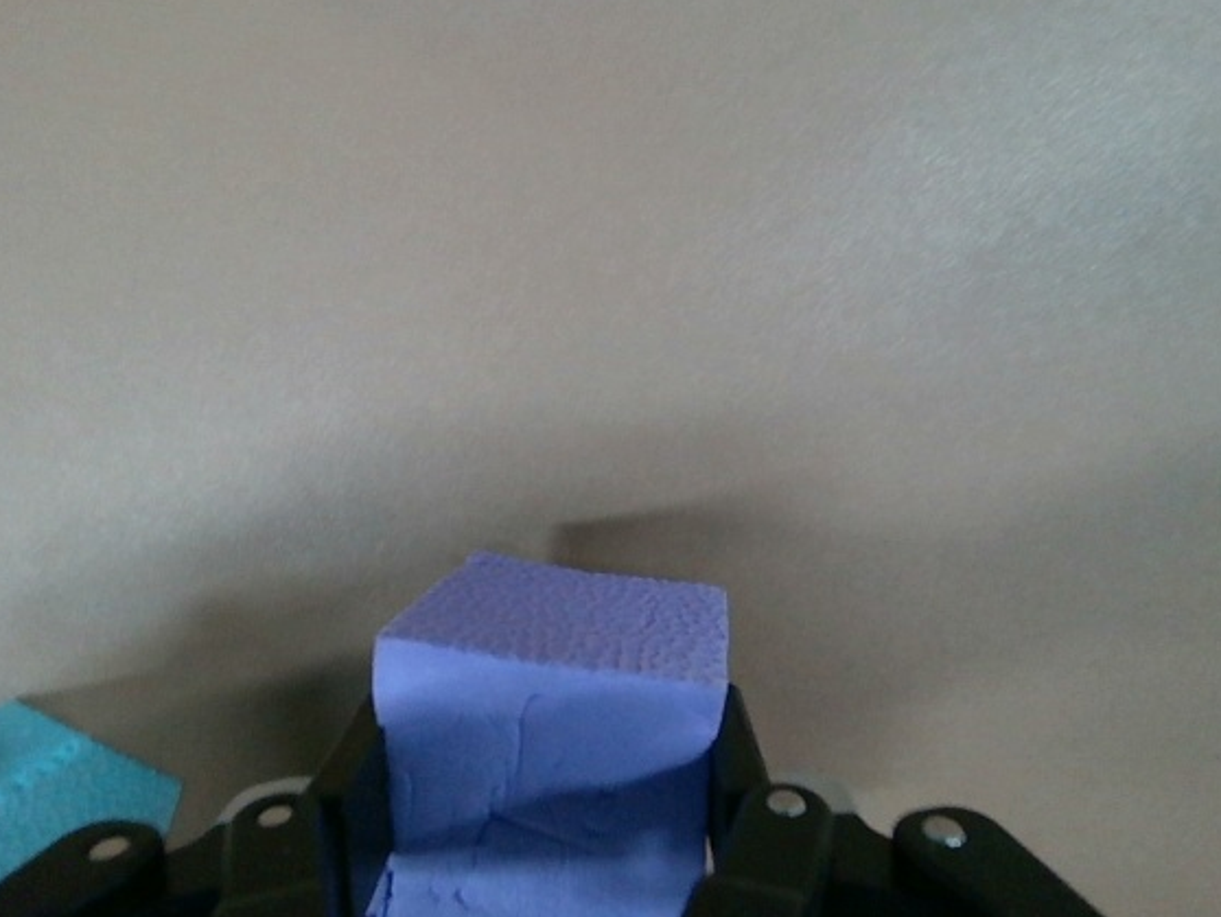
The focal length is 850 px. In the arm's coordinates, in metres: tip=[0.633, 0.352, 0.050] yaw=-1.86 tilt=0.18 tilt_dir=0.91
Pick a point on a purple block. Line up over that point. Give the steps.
Purple block: pixel (543, 727)
Spot straight below the gripper: (552, 721)
Error right in the picture ≈ 0.008 m
Error up in the picture ≈ 0.015 m
Picture right, in the arm's axes = (cos(yaw), sin(yaw)) = (cos(-1.86), sin(-1.86)) = (-0.285, -0.958)
Picture up, in the arm's axes = (-sin(yaw), cos(yaw)) = (0.958, -0.285)
Move = error right * picture right + error up * picture up = 0.008 * (-0.285, -0.958) + 0.015 * (0.958, -0.285) = (0.012, -0.012) m
Target = tip + move = (0.633, 0.352) + (0.012, -0.012) = (0.645, 0.340) m
Distance to move = sqrt(0.012^2 + (-0.012)^2) = 0.017 m
Lined up before the move (within 0.02 m)? 0.017 < 0.02, so yes
